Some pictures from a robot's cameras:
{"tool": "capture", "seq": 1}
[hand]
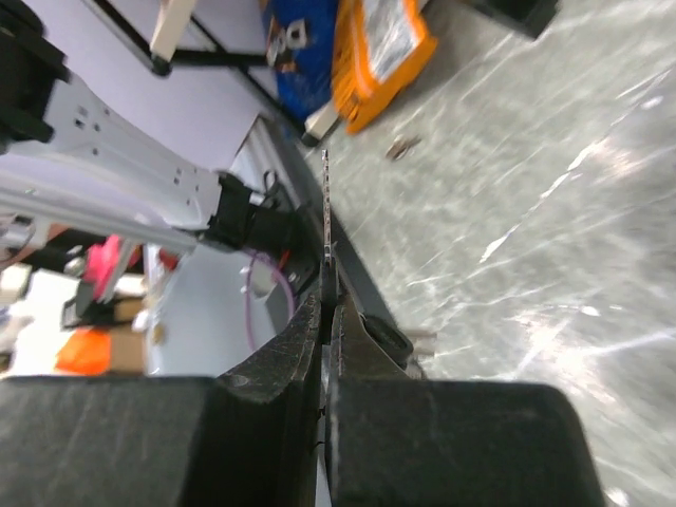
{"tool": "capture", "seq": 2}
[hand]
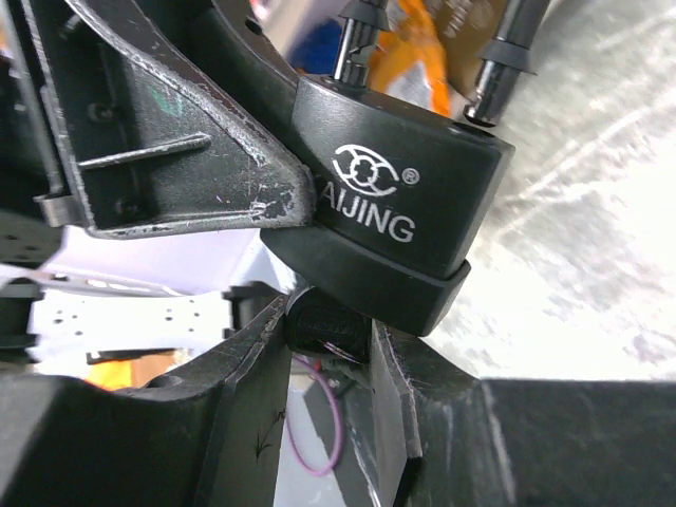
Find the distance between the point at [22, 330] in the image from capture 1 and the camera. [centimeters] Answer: 235.5 centimeters
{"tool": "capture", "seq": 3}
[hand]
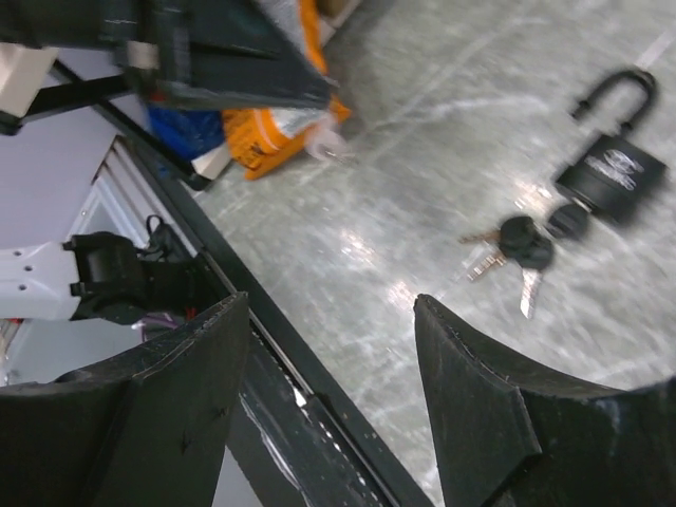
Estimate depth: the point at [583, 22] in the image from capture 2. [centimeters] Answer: 37.9 centimeters
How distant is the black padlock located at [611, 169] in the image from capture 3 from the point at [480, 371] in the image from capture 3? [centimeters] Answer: 27.4 centimeters
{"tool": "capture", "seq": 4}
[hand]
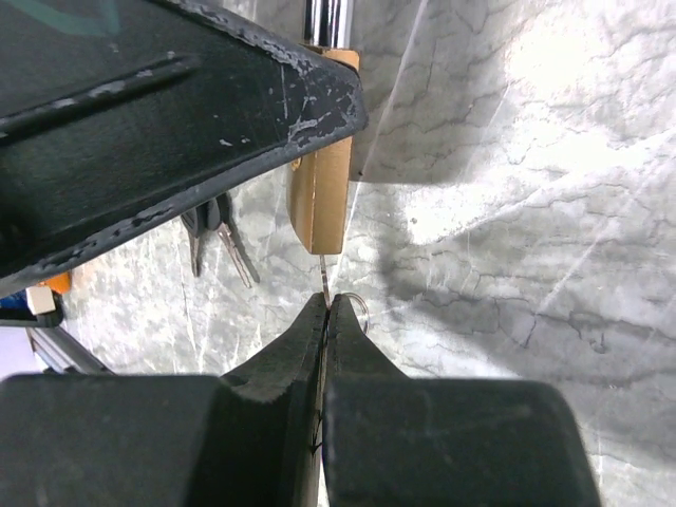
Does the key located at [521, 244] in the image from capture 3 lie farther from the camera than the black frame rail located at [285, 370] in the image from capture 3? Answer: no
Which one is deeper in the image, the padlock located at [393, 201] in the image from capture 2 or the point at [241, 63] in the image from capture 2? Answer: the point at [241, 63] in the image from capture 2
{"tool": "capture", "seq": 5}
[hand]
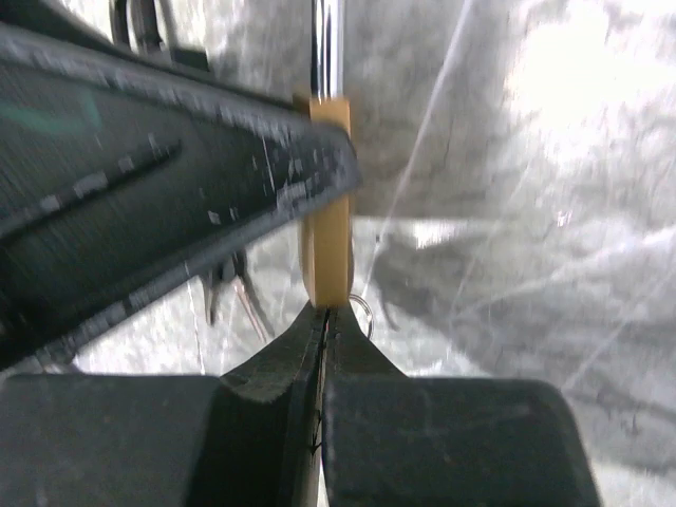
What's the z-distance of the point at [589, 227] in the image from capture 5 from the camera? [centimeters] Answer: 10.7 centimeters
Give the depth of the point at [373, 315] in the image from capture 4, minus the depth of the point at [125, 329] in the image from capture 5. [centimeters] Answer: -19.8 centimeters
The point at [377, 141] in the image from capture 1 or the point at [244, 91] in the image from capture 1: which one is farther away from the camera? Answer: the point at [244, 91] in the image from capture 1
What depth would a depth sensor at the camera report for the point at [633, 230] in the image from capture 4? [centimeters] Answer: 10.4 centimeters
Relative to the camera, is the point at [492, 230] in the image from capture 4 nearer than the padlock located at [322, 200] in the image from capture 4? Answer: no
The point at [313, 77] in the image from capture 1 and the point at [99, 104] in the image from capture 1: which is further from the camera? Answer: the point at [313, 77] in the image from capture 1
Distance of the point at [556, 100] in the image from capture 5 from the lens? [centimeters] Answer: 10.5 centimeters
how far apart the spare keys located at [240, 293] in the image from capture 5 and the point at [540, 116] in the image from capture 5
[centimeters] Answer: 16.6 centimeters
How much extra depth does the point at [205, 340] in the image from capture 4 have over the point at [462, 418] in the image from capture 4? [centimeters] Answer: 24.4 centimeters
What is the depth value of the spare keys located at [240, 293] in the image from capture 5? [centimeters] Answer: 22.1 centimeters
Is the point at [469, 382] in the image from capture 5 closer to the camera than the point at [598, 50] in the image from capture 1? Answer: yes
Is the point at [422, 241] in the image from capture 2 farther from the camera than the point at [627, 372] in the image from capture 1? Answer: no
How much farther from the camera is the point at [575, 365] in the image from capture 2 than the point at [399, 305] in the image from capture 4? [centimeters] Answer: 17.2 centimeters
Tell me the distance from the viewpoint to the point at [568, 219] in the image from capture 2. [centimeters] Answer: 35.7 centimeters
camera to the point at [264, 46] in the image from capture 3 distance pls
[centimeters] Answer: 20.1 centimeters
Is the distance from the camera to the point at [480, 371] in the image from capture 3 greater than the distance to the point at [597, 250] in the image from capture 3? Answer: no
